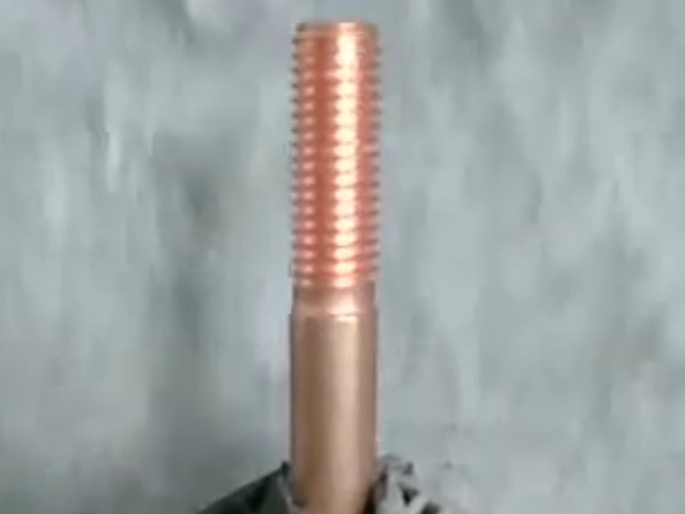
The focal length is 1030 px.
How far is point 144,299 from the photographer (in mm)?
167

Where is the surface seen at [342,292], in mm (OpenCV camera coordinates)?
(0, 4, 117)

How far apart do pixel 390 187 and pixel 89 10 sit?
0.051 metres

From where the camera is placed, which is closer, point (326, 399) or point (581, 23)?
point (326, 399)

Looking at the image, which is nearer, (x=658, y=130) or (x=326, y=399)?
(x=326, y=399)

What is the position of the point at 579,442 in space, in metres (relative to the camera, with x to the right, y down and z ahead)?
(0.038, 0.030, 0.163)

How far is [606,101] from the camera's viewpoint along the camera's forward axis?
14.9 centimetres

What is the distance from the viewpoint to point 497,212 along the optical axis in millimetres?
156

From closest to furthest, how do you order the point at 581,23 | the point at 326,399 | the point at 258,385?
the point at 326,399 < the point at 581,23 < the point at 258,385

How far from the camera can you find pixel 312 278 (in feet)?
0.386

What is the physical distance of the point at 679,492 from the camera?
0.533 ft

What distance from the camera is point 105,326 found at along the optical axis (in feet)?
0.555

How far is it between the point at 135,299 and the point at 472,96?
62 millimetres

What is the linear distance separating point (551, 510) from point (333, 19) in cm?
8.5

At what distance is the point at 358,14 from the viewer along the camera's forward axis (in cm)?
15.2

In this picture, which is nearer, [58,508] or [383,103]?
[383,103]

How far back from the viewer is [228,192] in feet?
0.527

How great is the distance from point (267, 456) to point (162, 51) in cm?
6.7

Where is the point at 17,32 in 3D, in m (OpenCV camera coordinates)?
(-0.049, -0.033, 0.159)

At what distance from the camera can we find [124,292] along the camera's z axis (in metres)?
0.167

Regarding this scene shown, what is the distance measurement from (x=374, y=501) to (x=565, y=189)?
59mm

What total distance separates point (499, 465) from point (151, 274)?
65 mm

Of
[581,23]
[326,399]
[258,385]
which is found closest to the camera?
[326,399]
